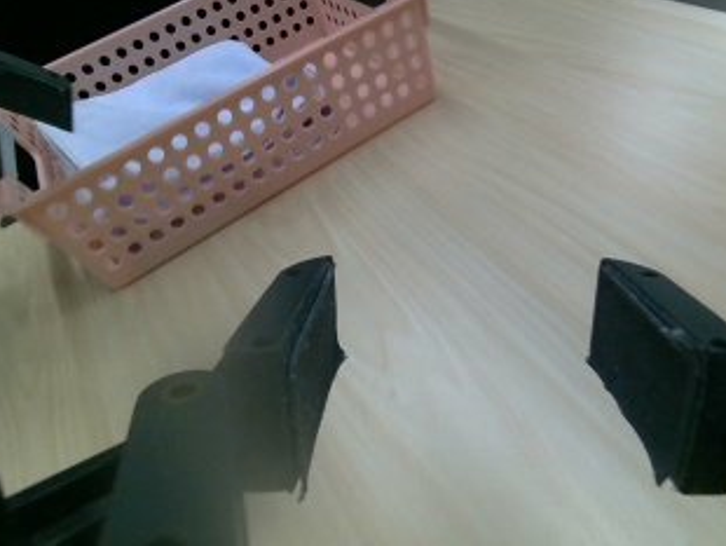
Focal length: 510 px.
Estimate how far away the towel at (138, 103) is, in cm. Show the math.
Physical size ≈ 16.7 cm
Edge pixels: (54, 148), (247, 46)
Size in pixels = √((247 - 54)² + (148 - 46)²) = 218 px
Depth = focal length × physical size / size in pixels = 510 × 16.7 / 218 = 39.1 cm
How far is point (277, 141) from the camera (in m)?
0.337
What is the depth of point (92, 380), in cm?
28.7
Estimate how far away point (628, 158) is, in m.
0.303
